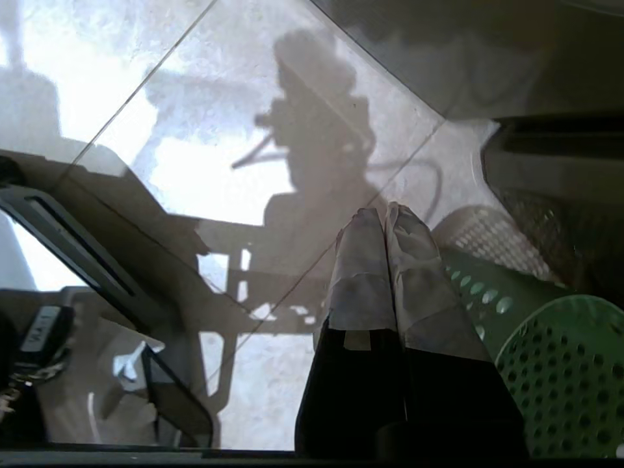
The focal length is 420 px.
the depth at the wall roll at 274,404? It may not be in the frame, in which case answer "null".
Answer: null
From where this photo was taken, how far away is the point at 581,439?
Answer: Approximately 49.8 cm
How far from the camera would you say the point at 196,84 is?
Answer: Approximately 57.3 cm
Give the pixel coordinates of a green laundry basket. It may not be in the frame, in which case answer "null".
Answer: 587,364
